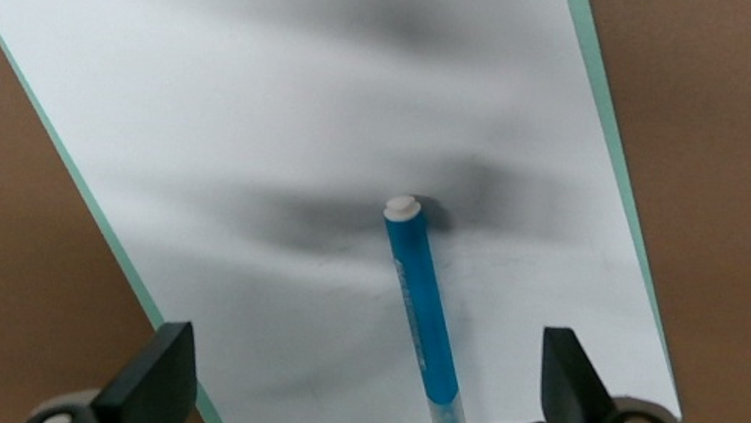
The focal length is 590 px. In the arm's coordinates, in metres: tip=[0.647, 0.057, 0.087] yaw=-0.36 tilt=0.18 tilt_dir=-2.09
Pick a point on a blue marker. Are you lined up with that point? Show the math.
Blue marker: pixel (403, 214)
Spot straight below the gripper: (388, 220)
Offset right in the image ≈ 0.006 m
Offset up in the image ≈ 0.002 m
Image right, in the arm's axes = (cos(yaw), sin(yaw)) = (cos(-0.36), sin(-0.36)) = (0.936, -0.352)
Image up, in the arm's axes = (-sin(yaw), cos(yaw)) = (0.352, 0.936)
Move = offset right × image right + offset up × image up = 0.006 × (0.936, -0.352) + 0.002 × (0.352, 0.936) = (0.006, 0.000) m
New position = tip + move = (0.647, 0.057) + (0.006, 0.000) = (0.653, 0.057) m
Distance to move = √(0.006² + 0.000²) = 0.006 m
Lined up (within 0.02 m)? 0.006 < 0.02, so yes
